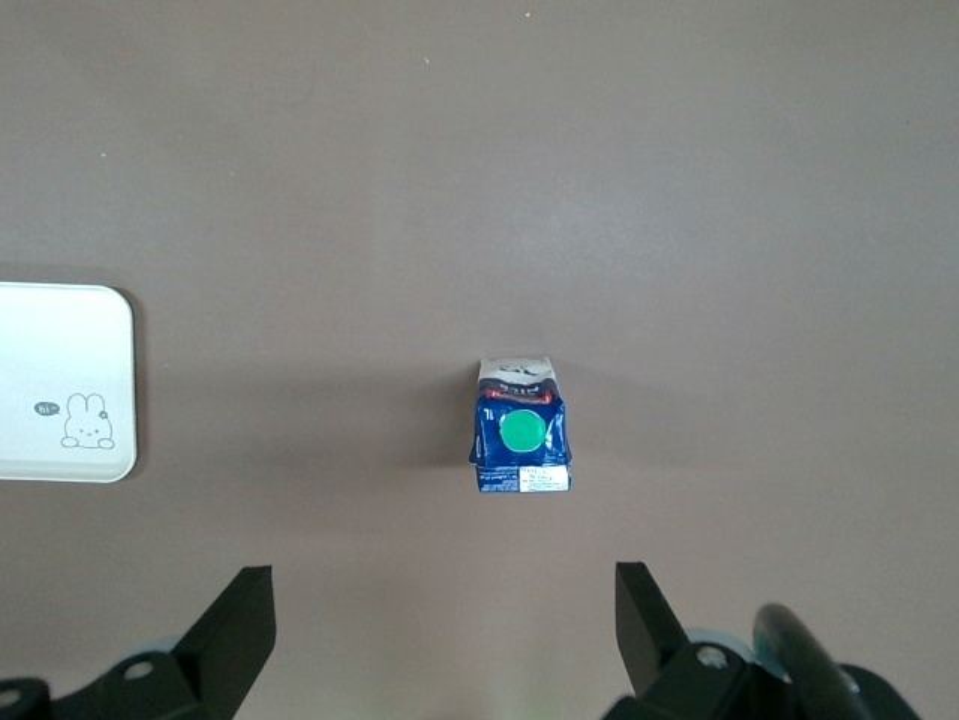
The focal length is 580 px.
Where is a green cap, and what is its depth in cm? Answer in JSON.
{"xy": [520, 428], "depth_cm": 44.1}
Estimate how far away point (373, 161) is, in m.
0.610
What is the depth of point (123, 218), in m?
0.620
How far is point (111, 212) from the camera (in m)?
0.620
